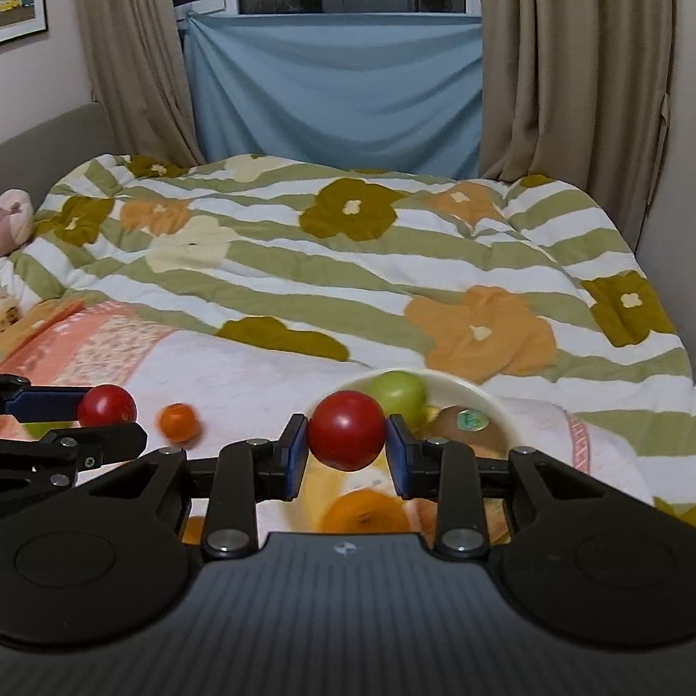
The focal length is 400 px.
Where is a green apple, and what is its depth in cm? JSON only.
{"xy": [398, 392], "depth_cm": 30.4}
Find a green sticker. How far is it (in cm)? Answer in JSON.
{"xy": [470, 419], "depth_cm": 29.0}
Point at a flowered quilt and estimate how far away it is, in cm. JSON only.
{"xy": [514, 288], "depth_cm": 73.6}
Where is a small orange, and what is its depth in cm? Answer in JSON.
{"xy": [365, 511], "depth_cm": 23.0}
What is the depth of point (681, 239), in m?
0.827
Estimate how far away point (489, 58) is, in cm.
91.7
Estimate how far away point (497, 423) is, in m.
0.295
